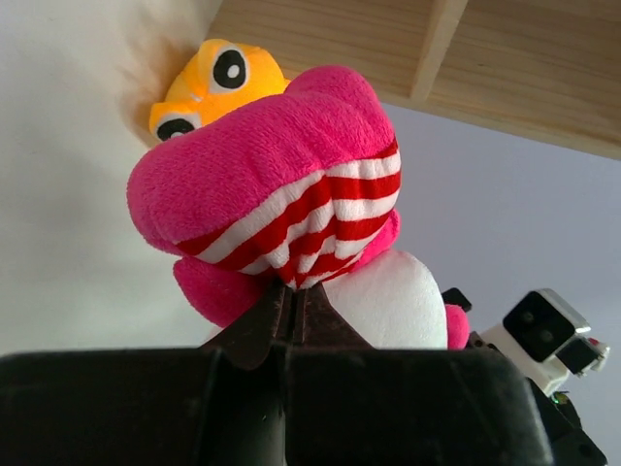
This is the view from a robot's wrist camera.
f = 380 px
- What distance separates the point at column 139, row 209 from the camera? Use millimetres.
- 113 millimetres.
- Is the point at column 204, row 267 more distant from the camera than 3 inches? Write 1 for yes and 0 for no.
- 1
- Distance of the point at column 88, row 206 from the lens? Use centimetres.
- 26.1 centimetres.
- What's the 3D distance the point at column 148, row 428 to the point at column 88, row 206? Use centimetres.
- 27.4 centimetres.
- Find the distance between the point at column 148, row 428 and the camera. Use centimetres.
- 3.0 centimetres.
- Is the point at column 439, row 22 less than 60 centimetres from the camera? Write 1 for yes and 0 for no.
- 1
